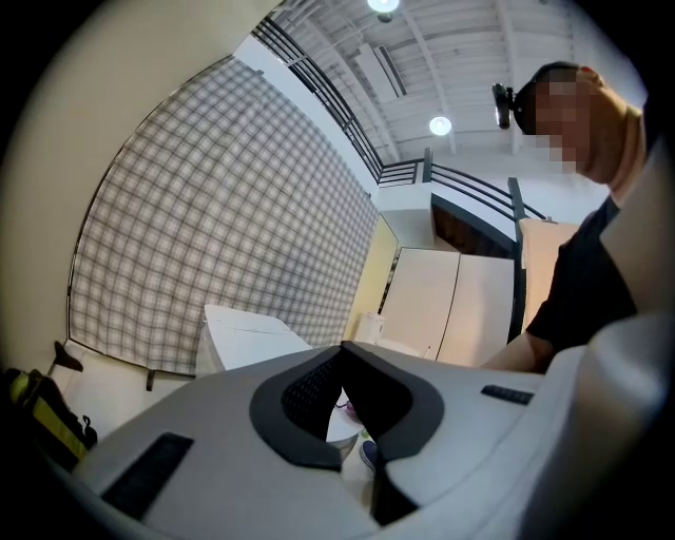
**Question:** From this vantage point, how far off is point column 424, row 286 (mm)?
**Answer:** I'd say 2096 millimetres.

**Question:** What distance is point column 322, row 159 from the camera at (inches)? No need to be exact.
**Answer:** Depth: 41 inches.

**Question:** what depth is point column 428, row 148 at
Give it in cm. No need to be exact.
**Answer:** Roughly 278 centimetres.

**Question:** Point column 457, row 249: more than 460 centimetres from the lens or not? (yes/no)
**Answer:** No.

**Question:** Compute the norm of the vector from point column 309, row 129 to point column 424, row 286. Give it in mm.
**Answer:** They're about 2235 millimetres apart.

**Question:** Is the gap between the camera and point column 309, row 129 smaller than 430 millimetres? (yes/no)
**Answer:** No.

